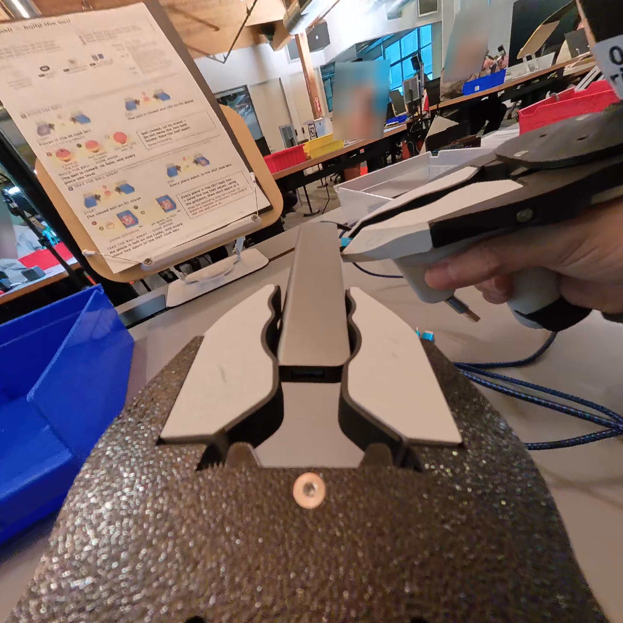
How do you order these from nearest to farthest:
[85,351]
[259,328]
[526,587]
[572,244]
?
[526,587] < [259,328] < [572,244] < [85,351]

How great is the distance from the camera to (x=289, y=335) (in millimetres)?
98

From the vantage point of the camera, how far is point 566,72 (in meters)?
2.645

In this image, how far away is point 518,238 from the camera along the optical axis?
129 mm

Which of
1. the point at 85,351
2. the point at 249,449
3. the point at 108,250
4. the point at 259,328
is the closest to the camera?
the point at 249,449

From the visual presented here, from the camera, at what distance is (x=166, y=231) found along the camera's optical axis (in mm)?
433

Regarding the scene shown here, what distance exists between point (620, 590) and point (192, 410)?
0.624ft

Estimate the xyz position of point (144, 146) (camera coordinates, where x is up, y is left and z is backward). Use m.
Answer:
(0.276, 0.280, -0.438)

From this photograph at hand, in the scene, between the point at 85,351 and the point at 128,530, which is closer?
the point at 128,530

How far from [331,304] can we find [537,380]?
18.6 centimetres

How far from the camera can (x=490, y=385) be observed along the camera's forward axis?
192 millimetres

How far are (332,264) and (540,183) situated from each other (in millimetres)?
96

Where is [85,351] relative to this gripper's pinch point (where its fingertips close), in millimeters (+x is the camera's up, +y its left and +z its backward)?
(-51, 231, -124)

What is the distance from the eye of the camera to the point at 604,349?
0.197 metres

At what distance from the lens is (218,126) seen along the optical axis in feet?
1.572

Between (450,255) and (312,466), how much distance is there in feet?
0.550

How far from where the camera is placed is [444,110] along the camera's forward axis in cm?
298.8

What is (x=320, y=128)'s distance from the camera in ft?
7.332

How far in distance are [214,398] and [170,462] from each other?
17 millimetres

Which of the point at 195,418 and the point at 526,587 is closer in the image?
the point at 526,587

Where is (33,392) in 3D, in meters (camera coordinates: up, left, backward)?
(-0.056, 0.192, -0.181)

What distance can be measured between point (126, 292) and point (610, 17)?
3.376 ft

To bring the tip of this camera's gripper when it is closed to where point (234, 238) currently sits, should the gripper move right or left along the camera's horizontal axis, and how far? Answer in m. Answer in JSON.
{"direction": "left", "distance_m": 0.141}

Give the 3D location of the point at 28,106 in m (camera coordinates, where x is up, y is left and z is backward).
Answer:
(0.314, 0.433, -0.400)

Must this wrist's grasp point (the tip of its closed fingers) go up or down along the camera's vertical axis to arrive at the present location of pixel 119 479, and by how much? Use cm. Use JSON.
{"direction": "down", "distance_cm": 4.5}

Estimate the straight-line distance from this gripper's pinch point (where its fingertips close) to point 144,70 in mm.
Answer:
591

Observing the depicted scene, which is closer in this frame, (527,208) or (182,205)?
(527,208)
